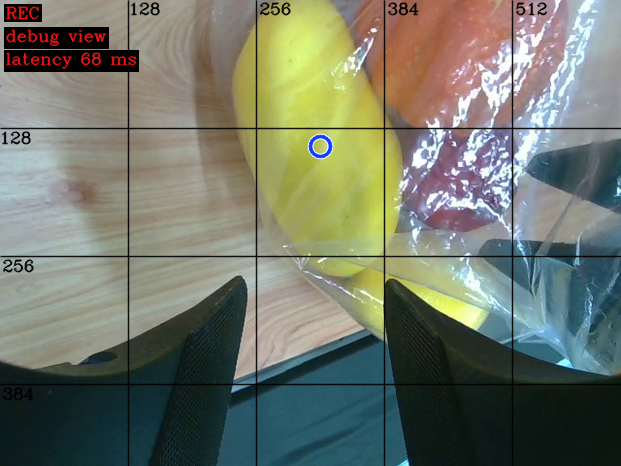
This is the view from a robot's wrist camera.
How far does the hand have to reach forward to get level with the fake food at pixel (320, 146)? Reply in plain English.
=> For the fingertips to be even with the fake food at pixel (320, 146), the arm must advance 4.1 centimetres.
